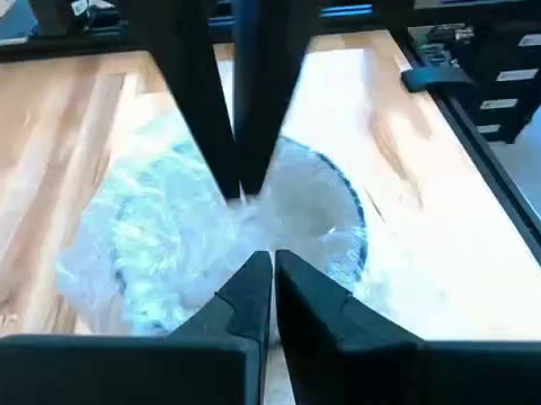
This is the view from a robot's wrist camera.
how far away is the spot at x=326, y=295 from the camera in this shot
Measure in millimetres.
75 millimetres
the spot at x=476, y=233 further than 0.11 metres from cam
Yes
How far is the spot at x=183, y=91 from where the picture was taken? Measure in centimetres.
9.3 centimetres
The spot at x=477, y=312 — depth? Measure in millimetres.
220 millimetres
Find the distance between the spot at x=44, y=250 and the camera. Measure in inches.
9.5 inches
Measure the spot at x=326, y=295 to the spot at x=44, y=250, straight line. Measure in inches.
9.3 inches
